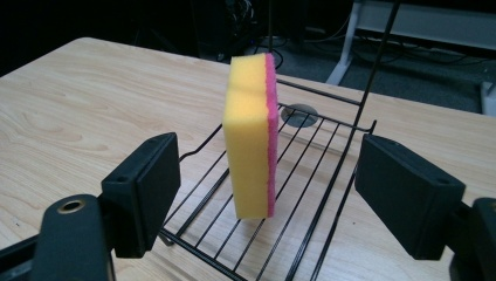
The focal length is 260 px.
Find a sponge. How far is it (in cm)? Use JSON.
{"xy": [250, 120], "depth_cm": 13.3}
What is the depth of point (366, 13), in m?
1.318
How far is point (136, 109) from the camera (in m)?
0.380
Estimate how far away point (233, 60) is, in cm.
17.8
